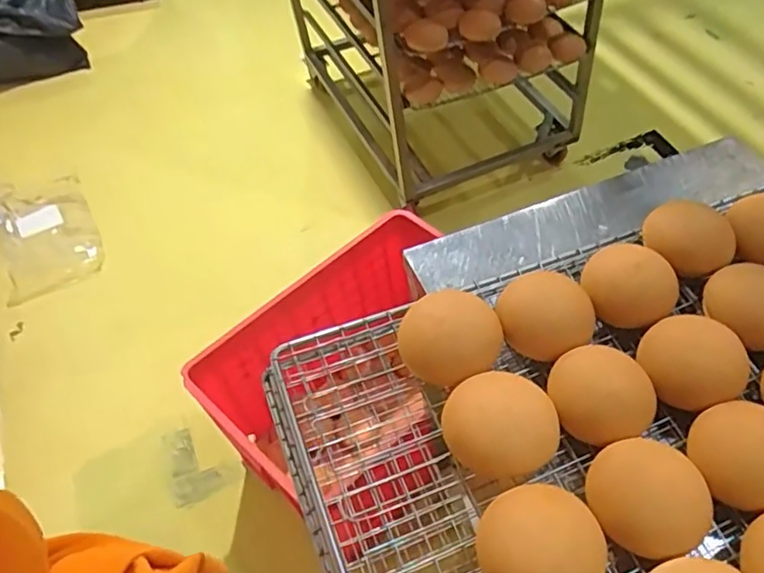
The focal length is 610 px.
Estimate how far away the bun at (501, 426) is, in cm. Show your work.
Edges: (441, 426), (560, 426)
Physical size ≈ 10.7 cm
Apparent size = 560 - 441 = 119 px
Depth = focal length * physical size / apparent size = 610 * 10.7 / 119 = 54.8 cm
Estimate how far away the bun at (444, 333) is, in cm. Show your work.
Edges: (396, 339), (504, 339)
Physical size ≈ 10.6 cm
Apparent size = 504 - 396 = 108 px
Depth = focal length * physical size / apparent size = 610 * 10.6 / 108 = 59.9 cm
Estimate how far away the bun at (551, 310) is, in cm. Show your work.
Edges: (495, 311), (595, 311)
Physical size ≈ 10.0 cm
Apparent size = 595 - 495 = 100 px
Depth = focal length * physical size / apparent size = 610 * 10.0 / 100 = 61.0 cm
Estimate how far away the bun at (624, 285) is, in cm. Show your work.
Edges: (580, 284), (679, 284)
Physical size ≈ 10.3 cm
Apparent size = 679 - 580 = 99 px
Depth = focal length * physical size / apparent size = 610 * 10.3 / 99 = 63.5 cm
